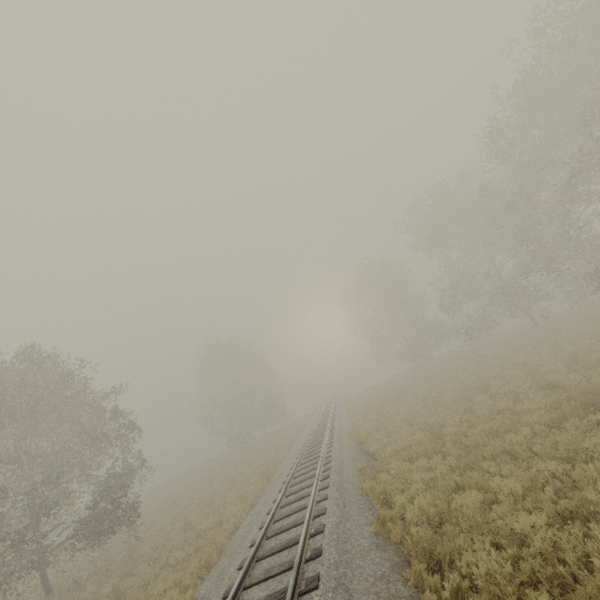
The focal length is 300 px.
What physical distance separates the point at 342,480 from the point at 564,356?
39.8 feet

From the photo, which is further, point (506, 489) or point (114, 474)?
point (114, 474)

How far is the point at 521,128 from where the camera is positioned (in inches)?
744

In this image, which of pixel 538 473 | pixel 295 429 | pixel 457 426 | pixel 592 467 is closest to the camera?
pixel 592 467

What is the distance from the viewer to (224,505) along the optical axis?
663 inches

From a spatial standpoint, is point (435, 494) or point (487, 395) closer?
point (435, 494)

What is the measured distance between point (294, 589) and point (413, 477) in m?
4.82

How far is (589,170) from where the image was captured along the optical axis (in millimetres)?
14656

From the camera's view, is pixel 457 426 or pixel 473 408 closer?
pixel 457 426

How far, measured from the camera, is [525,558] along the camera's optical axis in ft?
16.3

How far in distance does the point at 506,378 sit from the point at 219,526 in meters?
16.5

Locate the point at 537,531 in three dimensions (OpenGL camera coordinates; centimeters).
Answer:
(413, -401, -521)

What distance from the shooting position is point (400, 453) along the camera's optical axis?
12023 millimetres

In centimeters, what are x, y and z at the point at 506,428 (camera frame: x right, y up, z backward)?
(648, -404, -940)

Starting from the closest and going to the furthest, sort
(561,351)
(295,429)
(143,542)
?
(143,542) → (561,351) → (295,429)

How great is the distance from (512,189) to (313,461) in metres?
22.4

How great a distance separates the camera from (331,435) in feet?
67.1

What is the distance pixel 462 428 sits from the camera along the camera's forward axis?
37.5 ft

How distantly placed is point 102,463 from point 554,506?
19863 millimetres
